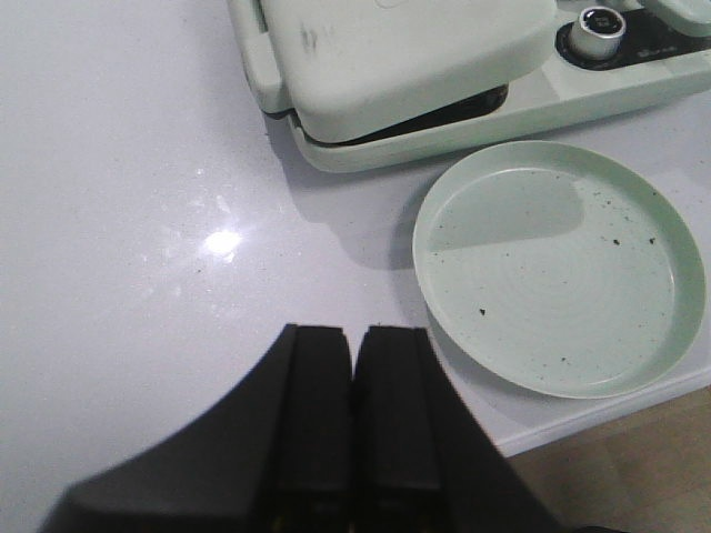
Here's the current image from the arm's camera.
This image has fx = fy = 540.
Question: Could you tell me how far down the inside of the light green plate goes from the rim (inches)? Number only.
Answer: 0.6

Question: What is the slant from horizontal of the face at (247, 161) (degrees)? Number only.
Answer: 0

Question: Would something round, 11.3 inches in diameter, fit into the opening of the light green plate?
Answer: no

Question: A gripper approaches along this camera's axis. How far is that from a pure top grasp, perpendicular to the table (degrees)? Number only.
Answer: 26

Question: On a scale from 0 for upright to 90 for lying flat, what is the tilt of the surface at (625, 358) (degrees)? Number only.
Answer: 89

